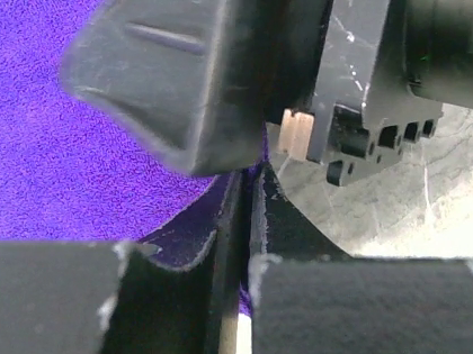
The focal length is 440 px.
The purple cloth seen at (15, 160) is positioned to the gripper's left.
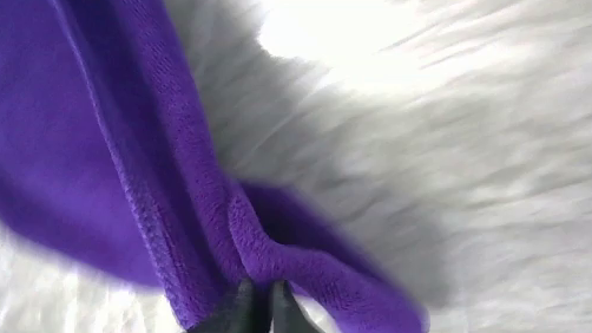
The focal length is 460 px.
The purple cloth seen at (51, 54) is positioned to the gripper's left.
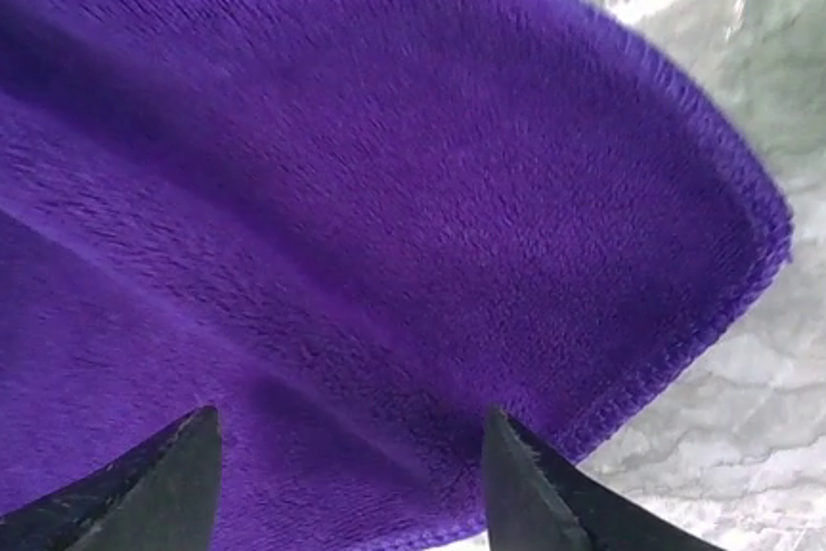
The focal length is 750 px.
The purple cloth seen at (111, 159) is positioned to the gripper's left.
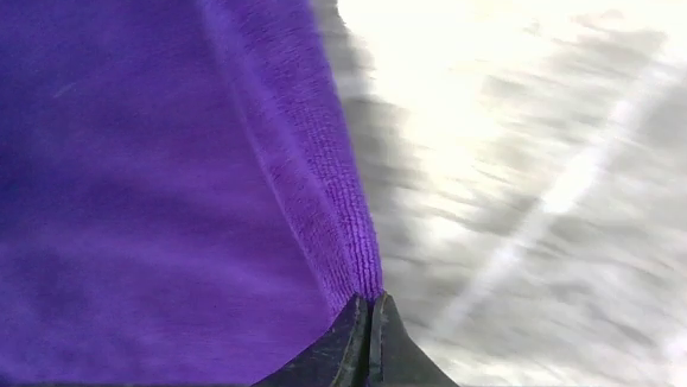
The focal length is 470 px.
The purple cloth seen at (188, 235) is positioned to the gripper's left.
